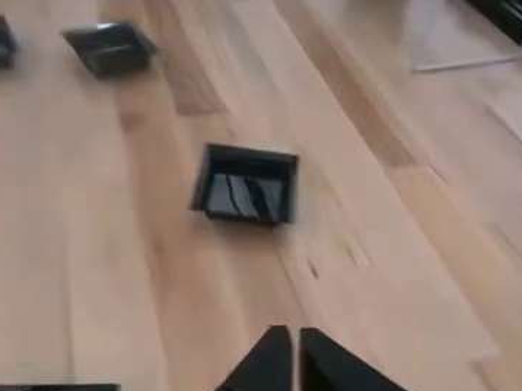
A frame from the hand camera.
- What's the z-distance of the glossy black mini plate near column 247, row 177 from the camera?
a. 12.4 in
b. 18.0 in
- a
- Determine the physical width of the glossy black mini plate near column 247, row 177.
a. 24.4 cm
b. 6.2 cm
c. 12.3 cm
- b
